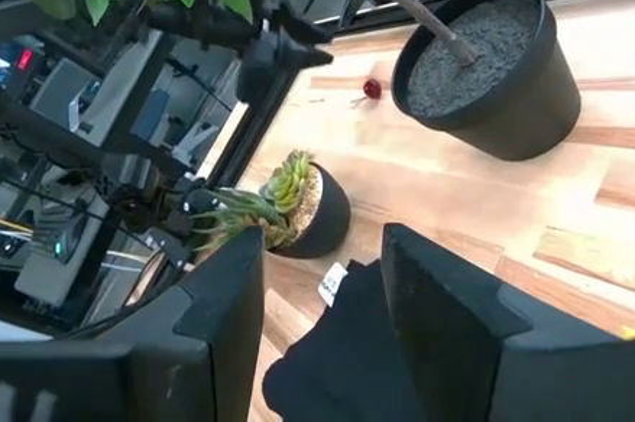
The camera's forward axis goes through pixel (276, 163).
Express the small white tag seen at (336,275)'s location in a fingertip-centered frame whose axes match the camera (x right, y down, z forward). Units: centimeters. (3.9, 9.2, 34.9)
